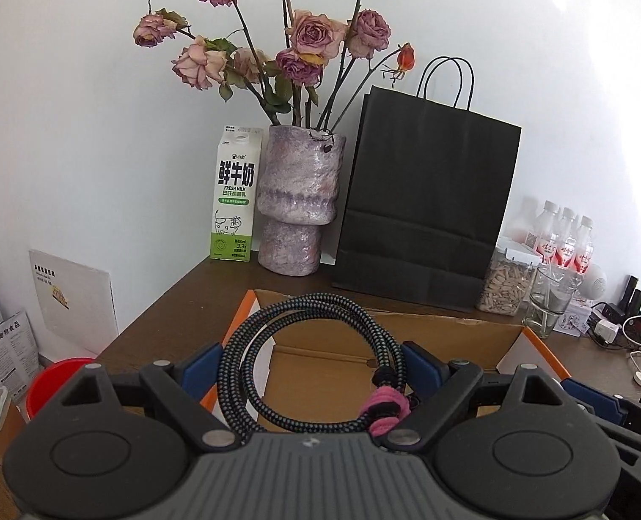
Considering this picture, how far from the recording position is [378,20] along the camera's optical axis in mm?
328

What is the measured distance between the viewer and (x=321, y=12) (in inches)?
18.28

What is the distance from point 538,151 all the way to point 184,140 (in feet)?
2.395

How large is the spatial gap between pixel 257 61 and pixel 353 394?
1.527ft

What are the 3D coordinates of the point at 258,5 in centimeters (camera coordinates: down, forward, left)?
(-50.8, 46.7, 11.8)

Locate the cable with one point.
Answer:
(311,323)

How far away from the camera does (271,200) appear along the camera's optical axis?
48.4 cm

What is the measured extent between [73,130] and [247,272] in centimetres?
63.7

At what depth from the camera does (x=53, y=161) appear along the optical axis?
61.8 cm

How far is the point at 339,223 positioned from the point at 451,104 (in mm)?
313

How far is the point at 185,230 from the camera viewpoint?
646 mm

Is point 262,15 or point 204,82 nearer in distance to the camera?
point 204,82

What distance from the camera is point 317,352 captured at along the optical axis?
0.335m

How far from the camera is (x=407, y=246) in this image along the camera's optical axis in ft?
1.615

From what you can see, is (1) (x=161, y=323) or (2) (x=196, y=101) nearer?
(1) (x=161, y=323)

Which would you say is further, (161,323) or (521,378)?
(161,323)

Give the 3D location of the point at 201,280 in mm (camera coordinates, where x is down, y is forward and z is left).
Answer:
(31, 464, 184)

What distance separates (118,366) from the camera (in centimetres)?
25.7
